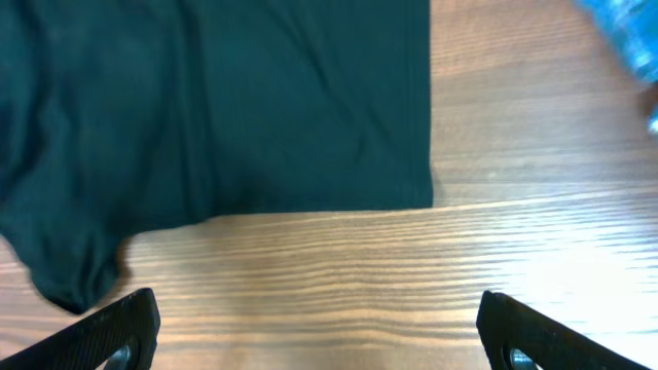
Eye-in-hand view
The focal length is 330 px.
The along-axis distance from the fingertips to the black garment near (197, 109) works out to 10.6 inches.
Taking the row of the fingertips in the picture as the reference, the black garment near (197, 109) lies above it.
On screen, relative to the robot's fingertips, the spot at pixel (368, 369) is lower.
